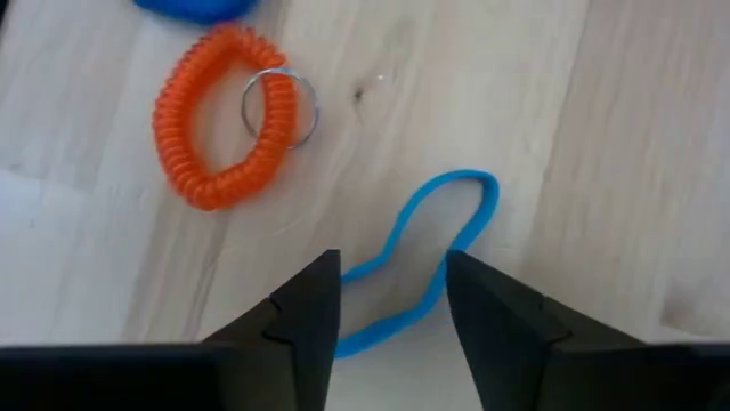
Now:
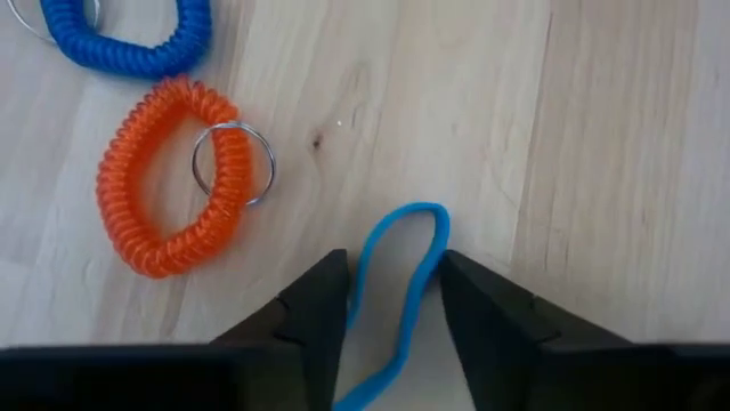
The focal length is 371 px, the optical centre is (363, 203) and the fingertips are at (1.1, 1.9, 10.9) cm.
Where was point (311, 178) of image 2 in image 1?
[351, 127]
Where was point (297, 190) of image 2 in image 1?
[337, 137]
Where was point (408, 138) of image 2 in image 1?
[446, 103]
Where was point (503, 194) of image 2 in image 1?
[531, 160]
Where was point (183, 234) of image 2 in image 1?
[230, 172]
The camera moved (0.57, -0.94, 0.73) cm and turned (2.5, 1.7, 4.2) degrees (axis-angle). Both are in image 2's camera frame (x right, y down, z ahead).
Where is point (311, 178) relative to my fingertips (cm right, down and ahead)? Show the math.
Match in image 1: (351, 127)
Lens distortion: small
Without the rotation = (351, 127) rotated by (-2.5, -1.7, -4.2) degrees = (335, 145)
Disparity in y = 145 - 178 = -33 px
Pixels from centre = 145 - 203 = -58 px
Depth = (focal length · move down - pixels from centre · move ahead) / disparity = (371 · (-0.94) - (-58) · 0.73) / (-33) = (-348.74 - (-42.34)) / (-33) = -306.4 / (-33) = 9.3 cm
Right of the camera = (x - centre x) · depth / focal length = (311 - 363) · 9.3 / 371 = -1.3 cm
Down from the camera = (y - centre y) · depth / focal length = (178 - 203) · 9.3 / 371 = -0.6 cm
From the fingertips = (right, down, depth) - fingertips = (-1.3, -0.6, 9.3) - (1.1, 1.9, 10.9) = (-2.4, -2.5, -1.6) cm
Is that point where the fingertips would close? no
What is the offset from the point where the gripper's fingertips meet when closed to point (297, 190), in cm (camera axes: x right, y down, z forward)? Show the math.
Match in image 1: (337, 137)
Lens distortion: small
Without the rotation = (337, 137) rotated by (-2.5, -1.7, -4.2) degrees = (322, 156)
Disparity in y = 156 - 190 = -34 px
Pixels from centre = 156 - 203 = -47 px
Depth = (focal length · move down - pixels from centre · move ahead) / disparity = (371 · (-0.94) - (-47) · 0.73) / (-34) = (-348.74 - (-34.31)) / (-34) = -314.43 / (-34) = 9.2 cm
Right of the camera = (x - centre x) · depth / focal length = (297 - 363) · 9.2 / 371 = -1.6 cm
Down from the camera = (y - centre y) · depth / focal length = (190 - 203) · 9.2 / 371 = -0.3 cm
From the fingertips = (right, down, depth) - fingertips = (-1.6, -0.3, 9.2) - (1.1, 1.9, 10.9) = (-2.7, -2.2, -1.7) cm
Is that point where the fingertips would close? no
